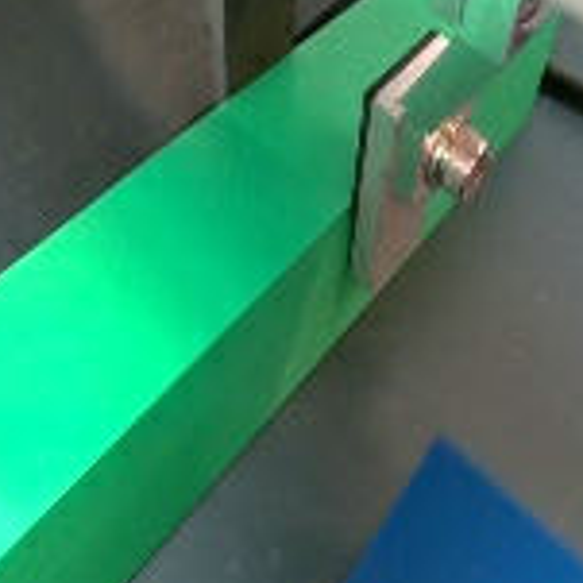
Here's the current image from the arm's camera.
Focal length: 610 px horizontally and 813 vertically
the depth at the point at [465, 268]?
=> The depth of the point at [465, 268] is 0.169 meters.
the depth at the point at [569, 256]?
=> The depth of the point at [569, 256] is 0.172 meters.
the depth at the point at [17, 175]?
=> The depth of the point at [17, 175] is 0.155 meters.
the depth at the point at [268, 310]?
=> The depth of the point at [268, 310] is 0.132 meters.
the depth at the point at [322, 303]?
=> The depth of the point at [322, 303] is 0.150 meters.
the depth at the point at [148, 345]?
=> The depth of the point at [148, 345] is 0.119 meters.
